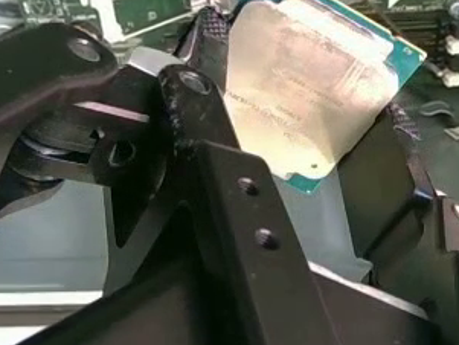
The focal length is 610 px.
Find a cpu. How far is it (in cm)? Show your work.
Pixel: (305, 87)
Edges: (227, 40), (369, 124)
Span in the image = sqrt((369 - 227)**2 + (124 - 40)**2) = 165 px
True span ~ 4.0 cm
Distance from the camera = focal length * true span / span in the image = 610 * 4.0 / 165 = 14.8 cm
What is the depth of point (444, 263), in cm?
10.1
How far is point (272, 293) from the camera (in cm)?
7.0
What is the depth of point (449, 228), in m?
0.112
